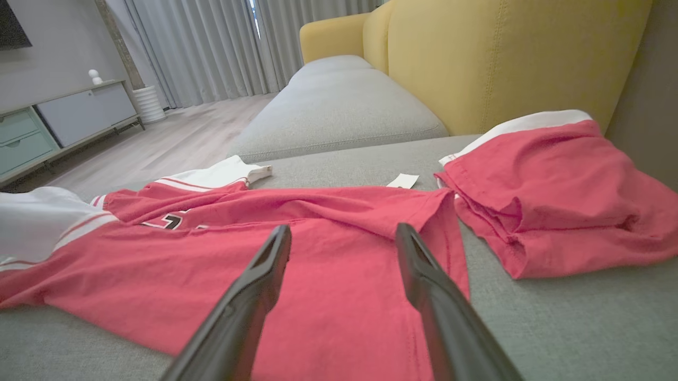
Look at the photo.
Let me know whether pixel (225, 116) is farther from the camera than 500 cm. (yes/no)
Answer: No.
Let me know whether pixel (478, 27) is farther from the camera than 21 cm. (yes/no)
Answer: Yes.
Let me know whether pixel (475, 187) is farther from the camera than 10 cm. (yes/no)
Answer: Yes.
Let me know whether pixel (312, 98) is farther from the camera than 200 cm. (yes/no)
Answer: No.
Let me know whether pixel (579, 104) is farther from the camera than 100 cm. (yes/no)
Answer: No.
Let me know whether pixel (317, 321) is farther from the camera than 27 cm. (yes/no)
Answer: No.
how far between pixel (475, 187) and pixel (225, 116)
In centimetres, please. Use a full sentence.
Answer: The estimated distance from pixel (225, 116) to pixel (475, 187) is 286.7 cm.
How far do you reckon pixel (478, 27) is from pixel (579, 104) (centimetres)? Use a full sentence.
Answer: The distance separating pixel (478, 27) and pixel (579, 104) is roughly 25.2 cm.
